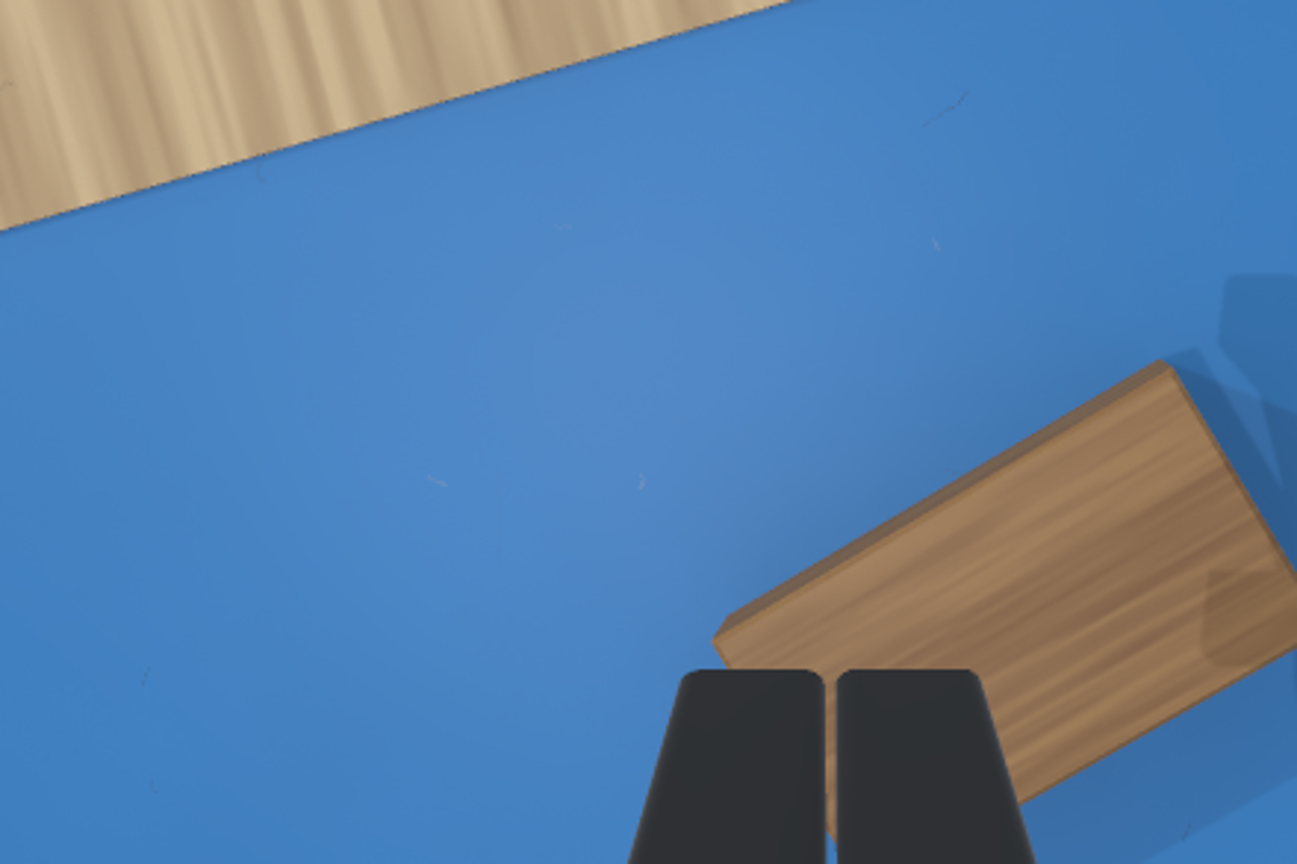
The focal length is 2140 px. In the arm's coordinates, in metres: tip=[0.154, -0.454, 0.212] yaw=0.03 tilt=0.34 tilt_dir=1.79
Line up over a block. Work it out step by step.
Block: pixel (1056, 588)
Going straight down, the gripper lands at: (916, 424)
Offset right in the image: about 0.023 m
Offset up in the image: about -0.024 m
Image right, in the arm's axes = (cos(yaw), sin(yaw)) = (cos(0.03), sin(0.03)) = (1.000, 0.030)
Image up, in the arm's axes = (-sin(yaw), cos(yaw)) = (-0.030, 1.000)
Move = offset right * image right + offset up * image up = 0.023 * (1.000, 0.030) + (-0.024) * (-0.030, 1.000) = (0.024, -0.023) m
New position = tip + move = (0.154, -0.454) + (0.024, -0.023) = (0.178, -0.477) m
Distance to move = sqrt(0.024^2 + (-0.023)^2) = 0.033 m
Lined up before moving (within 0.02 m)? 0.033 >= 0.02, so no
